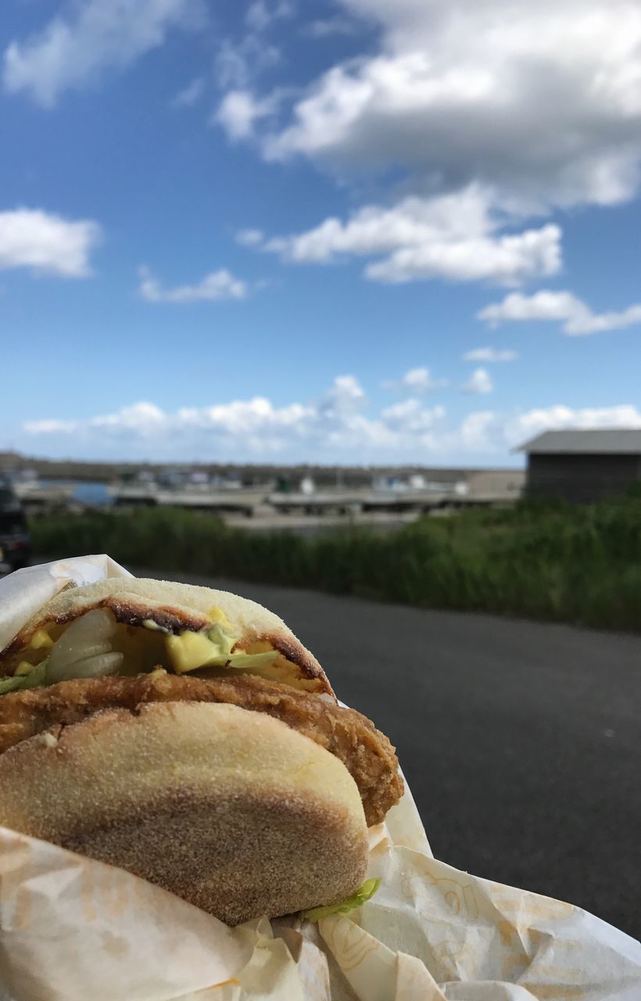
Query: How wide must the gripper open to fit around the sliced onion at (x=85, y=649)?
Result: 15 mm.
